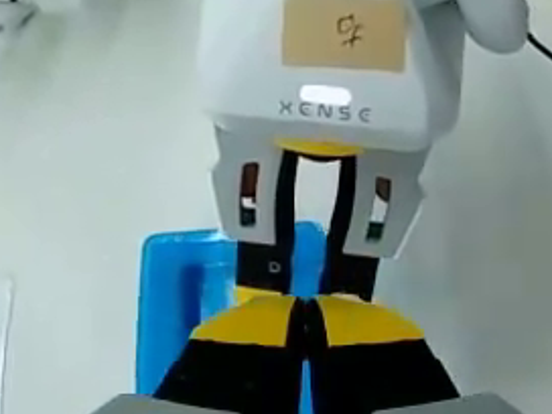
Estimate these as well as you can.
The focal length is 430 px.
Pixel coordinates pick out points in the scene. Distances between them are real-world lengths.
Measure the straight-line distance from the point at <492, 67> to the point at <396, 161>.
=> Approx. 10.3 inches
Is the point at <3, 61> less than 14 inches away from where the picture was taken? Write 1 for yes and 0 for no.
=> 0
I need to know which of the point at <155, 161> and the point at <61, 400> is farther from the camera.
=> The point at <155, 161>
The point at <449, 230> or the point at <492, 67>, farther from camera?
=> The point at <492, 67>
whats closer to the camera the point at <396, 161> or the point at <53, 197>
=> The point at <396, 161>
Roughly how far is the point at <449, 230> from the point at <155, 161> in the actual scene?
=> Approx. 10.0 inches
How far from the point at <53, 197> is the point at <61, 400>?
=> Approx. 7.6 inches
